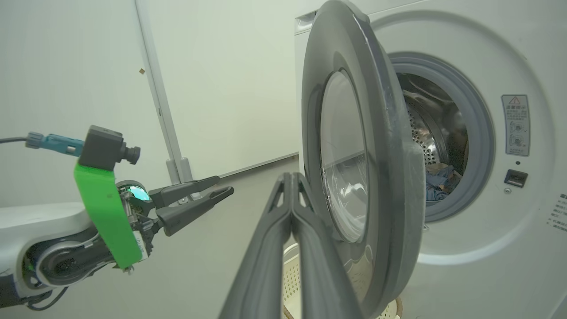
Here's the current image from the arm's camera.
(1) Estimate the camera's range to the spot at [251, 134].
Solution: Roughly 120.8 cm.
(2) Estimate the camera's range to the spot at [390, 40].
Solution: Roughly 34.7 cm.
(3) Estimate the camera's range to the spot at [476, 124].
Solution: Roughly 30.5 cm.
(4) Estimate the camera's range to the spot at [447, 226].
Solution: Roughly 38.5 cm.
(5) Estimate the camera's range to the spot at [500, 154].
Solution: Roughly 29.2 cm.
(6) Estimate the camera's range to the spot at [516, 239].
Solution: Roughly 29.8 cm.
